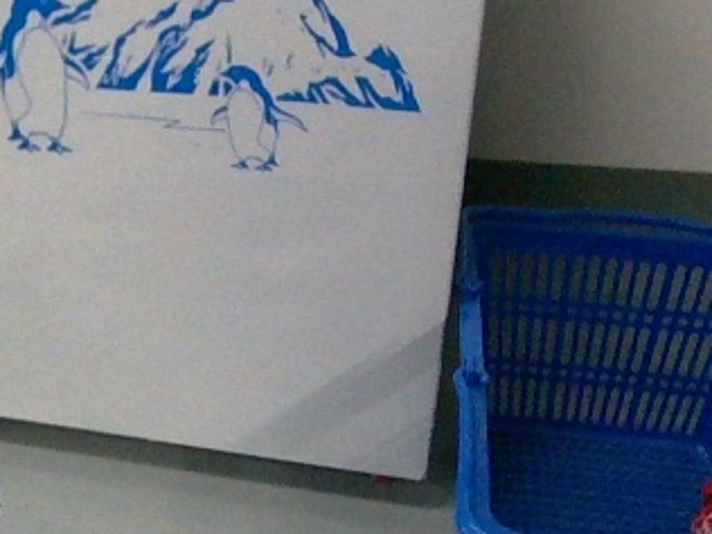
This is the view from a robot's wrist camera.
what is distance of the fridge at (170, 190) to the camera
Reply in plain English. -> From where the picture was taken, the fridge at (170, 190) is about 70.9 cm away.
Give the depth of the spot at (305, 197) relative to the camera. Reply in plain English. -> The z-distance from the camera to the spot at (305, 197) is 70.2 cm.
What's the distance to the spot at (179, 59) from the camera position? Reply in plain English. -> The depth of the spot at (179, 59) is 65.7 cm.
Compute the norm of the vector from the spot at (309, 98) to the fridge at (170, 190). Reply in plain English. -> The spot at (309, 98) and the fridge at (170, 190) are 13.8 cm apart.
